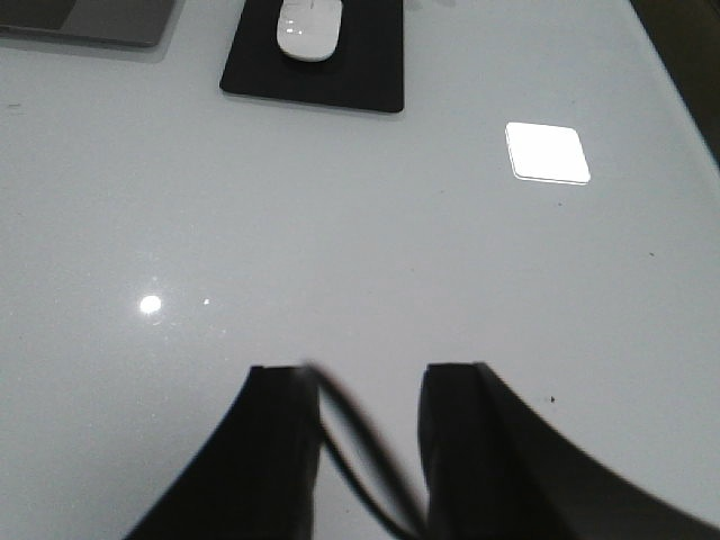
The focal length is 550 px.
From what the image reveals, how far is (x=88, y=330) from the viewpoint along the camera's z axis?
1.127ft

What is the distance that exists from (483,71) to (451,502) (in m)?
0.541

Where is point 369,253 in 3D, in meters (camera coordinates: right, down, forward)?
(0.010, -0.003, 0.404)

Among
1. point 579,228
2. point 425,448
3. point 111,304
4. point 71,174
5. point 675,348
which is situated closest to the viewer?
point 425,448

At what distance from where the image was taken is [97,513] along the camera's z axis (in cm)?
28.6

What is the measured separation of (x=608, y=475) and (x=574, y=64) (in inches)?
23.28

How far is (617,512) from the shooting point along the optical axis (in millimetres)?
63

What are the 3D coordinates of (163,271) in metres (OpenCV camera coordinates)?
(-0.130, 0.010, 0.374)

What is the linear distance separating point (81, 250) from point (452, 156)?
29.7cm

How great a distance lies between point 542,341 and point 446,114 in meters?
0.234

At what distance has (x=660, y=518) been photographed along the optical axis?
0.062 m

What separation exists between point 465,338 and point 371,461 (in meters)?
0.105

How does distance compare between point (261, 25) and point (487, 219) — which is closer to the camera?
point (487, 219)

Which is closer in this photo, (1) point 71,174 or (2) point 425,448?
(2) point 425,448

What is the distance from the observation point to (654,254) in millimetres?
436

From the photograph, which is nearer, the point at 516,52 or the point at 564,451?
the point at 564,451

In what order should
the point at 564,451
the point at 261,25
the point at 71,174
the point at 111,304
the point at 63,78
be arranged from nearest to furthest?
the point at 564,451, the point at 111,304, the point at 71,174, the point at 63,78, the point at 261,25

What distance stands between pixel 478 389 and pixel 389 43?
1.714 feet

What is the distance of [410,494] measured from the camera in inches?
12.15

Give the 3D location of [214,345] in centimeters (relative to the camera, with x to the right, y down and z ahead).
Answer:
(-8.9, 5.6, 34.7)

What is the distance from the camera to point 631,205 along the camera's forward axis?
1.530 ft

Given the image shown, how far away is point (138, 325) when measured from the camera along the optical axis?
34.9cm

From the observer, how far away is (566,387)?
359 mm
